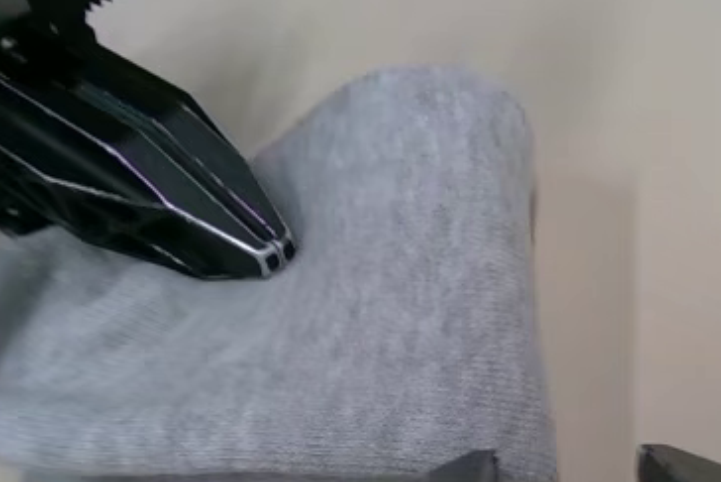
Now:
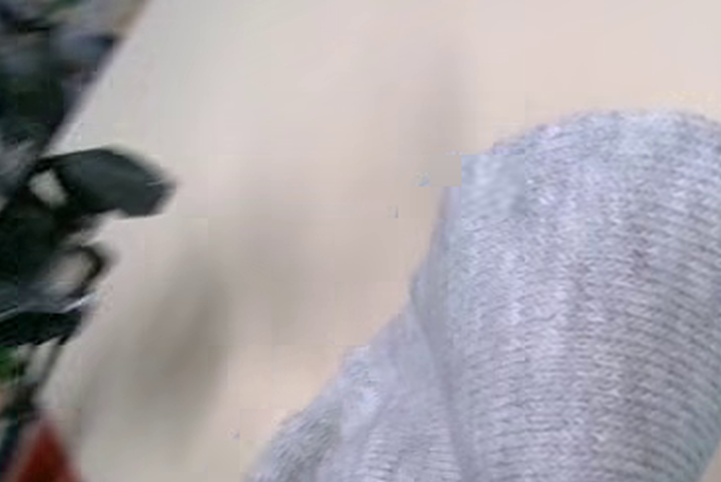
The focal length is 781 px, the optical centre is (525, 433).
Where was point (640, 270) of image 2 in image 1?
moved
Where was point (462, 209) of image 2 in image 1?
moved
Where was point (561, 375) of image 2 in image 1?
moved
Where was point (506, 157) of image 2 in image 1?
moved
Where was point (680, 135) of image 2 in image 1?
moved
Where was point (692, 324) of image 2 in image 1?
moved
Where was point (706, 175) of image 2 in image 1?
moved
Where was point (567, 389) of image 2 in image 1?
moved
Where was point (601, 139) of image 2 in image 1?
moved
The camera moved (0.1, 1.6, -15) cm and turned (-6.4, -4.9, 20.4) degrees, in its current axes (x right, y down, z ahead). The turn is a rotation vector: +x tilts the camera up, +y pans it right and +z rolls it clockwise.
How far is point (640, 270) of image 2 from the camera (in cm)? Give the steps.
In image 1: it moved, so can't triangulate
Depth ≈ 6.9 cm
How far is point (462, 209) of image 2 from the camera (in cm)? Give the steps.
In image 1: it moved, so can't triangulate
Depth ≈ 8.2 cm
